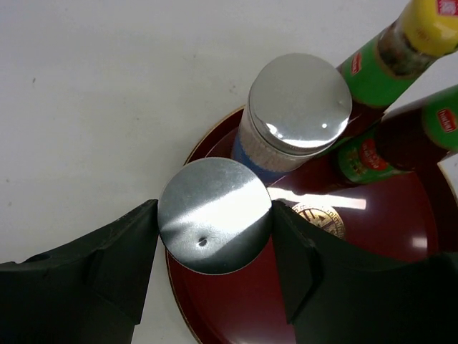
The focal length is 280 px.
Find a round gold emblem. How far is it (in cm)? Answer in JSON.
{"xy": [322, 215], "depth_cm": 29.7}
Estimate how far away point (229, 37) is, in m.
0.327
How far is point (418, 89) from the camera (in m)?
0.333
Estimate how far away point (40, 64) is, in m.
0.307
